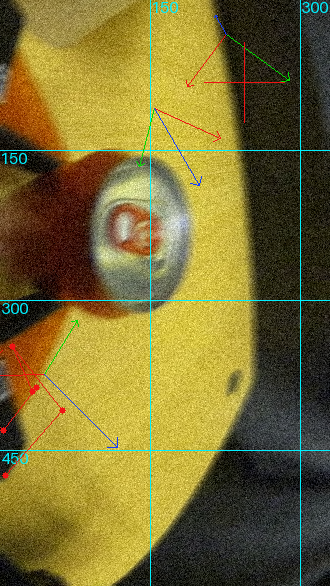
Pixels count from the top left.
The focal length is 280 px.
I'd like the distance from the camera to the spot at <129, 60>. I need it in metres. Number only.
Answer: 0.179
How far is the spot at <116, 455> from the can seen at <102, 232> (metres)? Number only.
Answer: 0.242
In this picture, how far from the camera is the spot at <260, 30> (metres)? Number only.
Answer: 0.255
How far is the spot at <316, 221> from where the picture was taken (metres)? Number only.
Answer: 0.379
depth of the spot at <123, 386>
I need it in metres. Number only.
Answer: 0.234
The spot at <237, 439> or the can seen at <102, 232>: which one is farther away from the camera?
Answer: spot at <237, 439>
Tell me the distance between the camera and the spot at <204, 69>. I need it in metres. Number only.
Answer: 0.289
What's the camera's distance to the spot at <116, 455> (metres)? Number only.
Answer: 0.234
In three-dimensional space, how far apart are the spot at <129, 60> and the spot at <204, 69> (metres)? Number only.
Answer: 0.187
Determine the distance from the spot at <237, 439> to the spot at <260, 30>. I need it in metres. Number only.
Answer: 0.979
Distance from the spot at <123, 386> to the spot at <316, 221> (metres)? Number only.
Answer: 0.412
